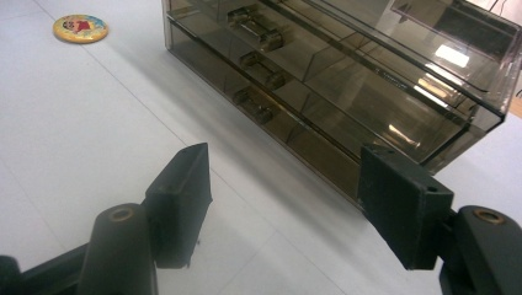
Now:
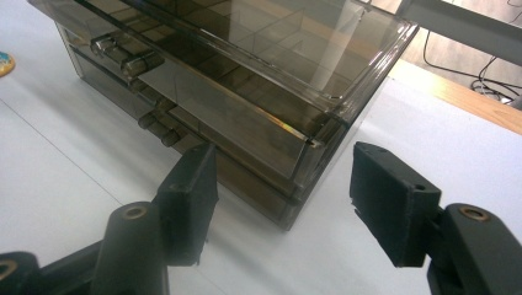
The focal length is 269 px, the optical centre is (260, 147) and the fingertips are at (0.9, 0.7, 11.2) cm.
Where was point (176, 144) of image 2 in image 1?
[267, 123]
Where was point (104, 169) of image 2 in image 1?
[196, 137]
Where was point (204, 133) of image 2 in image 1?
[307, 115]
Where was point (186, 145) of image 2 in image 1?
[277, 126]
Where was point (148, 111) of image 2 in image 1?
[243, 87]
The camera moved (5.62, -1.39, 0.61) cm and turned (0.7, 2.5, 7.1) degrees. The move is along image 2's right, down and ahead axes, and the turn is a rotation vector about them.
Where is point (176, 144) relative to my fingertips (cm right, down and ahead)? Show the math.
In image 1: (267, 123)
Lens distortion: small
With the camera's turn undone = (267, 123) rotated by (-0.7, -2.5, -7.1) degrees = (252, 126)
Shift in x = 252 - 176 = 76 px
Pixels from centre = 252 - 260 = -8 px
Depth = (focal length * move right - pixels from centre * move ahead) / shift = (269 * 5.62 - (-8) * 0.61) / 76 = (1511.78 - (-4.88)) / 76 = 1516.66 / 76 = 20.0 cm
Right of the camera = (x - centre x) * depth / focal length = (176 - 260) * 20.0 / 269 = -6.2 cm
Down from the camera = (y - centre y) * depth / focal length = (144 - 147) * 20.0 / 269 = -0.2 cm
From the fingertips = (right, down, depth) - fingertips = (-6.2, -0.2, 20.0) - (0.9, 0.7, 11.2) = (-7.1, -0.9, 8.8) cm
Between the fingers? no
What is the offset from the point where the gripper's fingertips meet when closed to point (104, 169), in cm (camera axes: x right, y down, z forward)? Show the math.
In image 1: (196, 137)
Lens distortion: small
With the camera's turn undone = (196, 137) rotated by (-0.7, -2.5, -7.1) degrees = (183, 149)
Shift in x = 183 - 104 = 79 px
Pixels from centre = 183 - 260 = -77 px
Depth = (focal length * move right - pixels from centre * move ahead) / shift = (269 * 5.62 - (-77) * 0.61) / 79 = (1511.78 - (-46.97)) / 79 = 1558.75 / 79 = 19.7 cm
Right of the camera ≈ -11.6 cm
Down from the camera ≈ 1.6 cm
From the fingertips = (right, down, depth) - fingertips = (-11.6, 1.6, 19.7) - (0.9, 0.7, 11.2) = (-12.5, 0.9, 8.5) cm
Between the fingers? no
